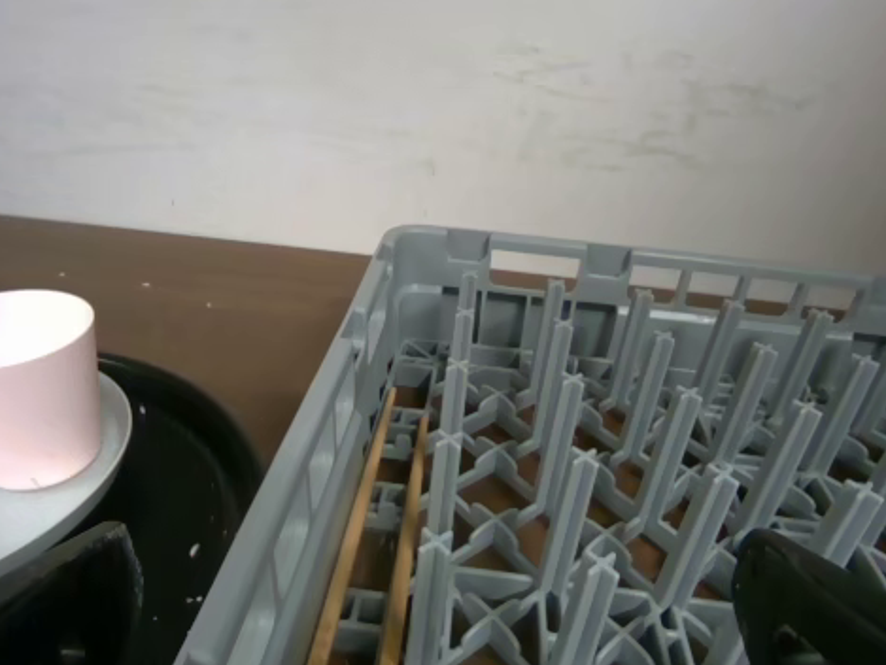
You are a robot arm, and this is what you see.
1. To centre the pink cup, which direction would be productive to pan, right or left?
Left.
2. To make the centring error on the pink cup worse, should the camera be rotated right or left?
Right.
